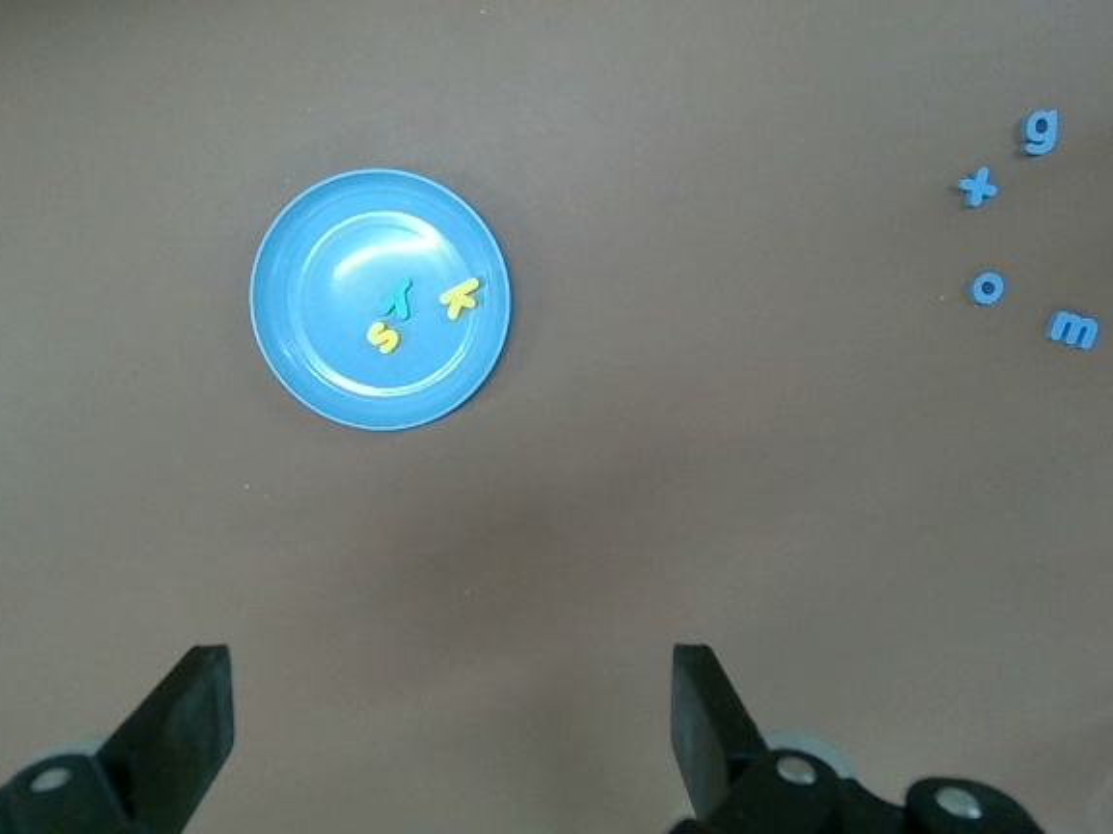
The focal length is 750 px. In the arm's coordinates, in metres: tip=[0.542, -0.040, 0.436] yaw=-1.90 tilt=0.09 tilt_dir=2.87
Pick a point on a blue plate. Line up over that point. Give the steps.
Blue plate: at (382, 304)
Where the gripper would land: (485, 365)
Gap right in the image ~ -0.080 m
Gap up in the image ~ 0.049 m
Image right, in the arm's axes = (cos(yaw), sin(yaw)) = (cos(-1.90), sin(-1.90)) = (-0.323, -0.946)
Image up, in the arm's axes = (-sin(yaw), cos(yaw)) = (0.946, -0.323)
Move = gap right * image right + gap up * image up = -0.080 * (-0.323, -0.946) + 0.049 * (0.946, -0.323) = (0.072, 0.060) m
Target = tip + move = (0.542, -0.040) + (0.072, 0.060) = (0.614, 0.020) m
Distance to move = sqrt(0.072**2 + 0.060**2) = 0.094 m
Lined up to begin with (within 0.02 m)? 0.094 >= 0.02, so no
